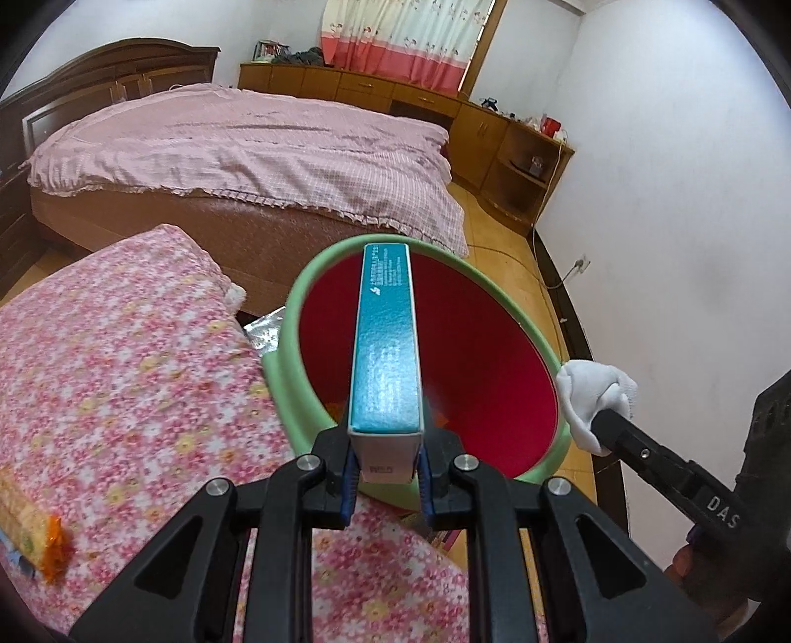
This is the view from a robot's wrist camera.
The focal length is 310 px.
how wide would u say the long teal box seen at (388,342) is
Just about 1.9 cm.
Which is nearer in depth, the white cloth ball seen at (593,391) or the pink cover seen at (247,149)?
Looks like the white cloth ball.
How far are the long teal box seen at (388,342) and the pink cover seen at (247,149) from each other?
It comes to 80.0 cm.
